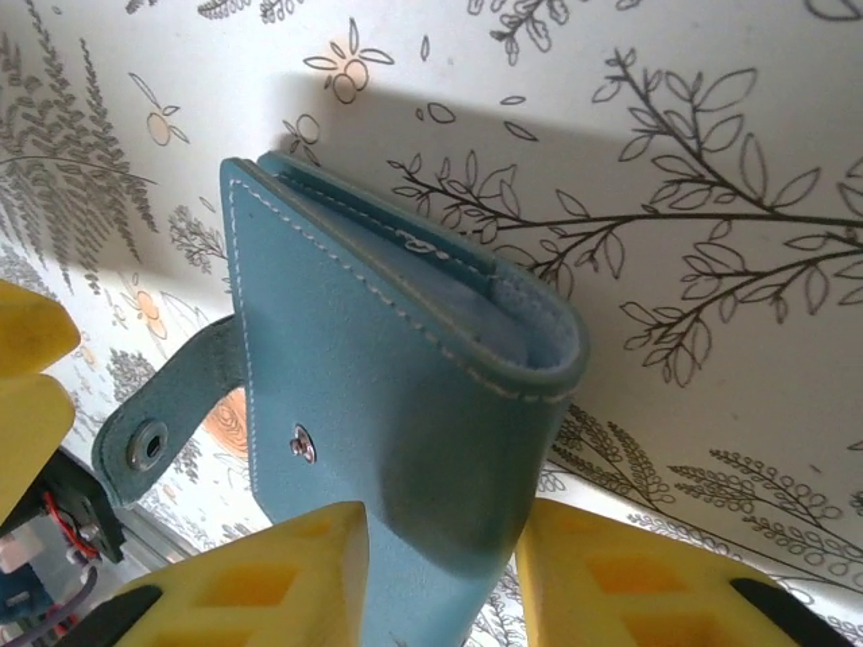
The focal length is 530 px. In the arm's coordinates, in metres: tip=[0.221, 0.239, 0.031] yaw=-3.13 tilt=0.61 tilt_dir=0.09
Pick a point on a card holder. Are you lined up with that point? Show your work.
Card holder: at (411, 367)
Spot straight below the gripper: (442, 523)
Gap right in the picture ≈ -0.004 m
Gap up in the picture ≈ 0.033 m
Picture right, in the arm's axes = (cos(yaw), sin(yaw)) = (cos(-3.13), sin(-3.13)) = (-1.000, -0.012)
Picture up, in the arm's axes = (-sin(yaw), cos(yaw)) = (0.012, -1.000)
Move = gap right × picture right + gap up × picture up = -0.004 × (-1.000, -0.012) + 0.033 × (0.012, -1.000) = (0.004, -0.033) m
Target = tip + move = (0.221, 0.239) + (0.004, -0.033) = (0.225, 0.206) m
Distance to move = √(0.004² + (-0.033)²) = 0.033 m
Lined up (within 0.02 m)? 0.033 ≥ 0.02, so no
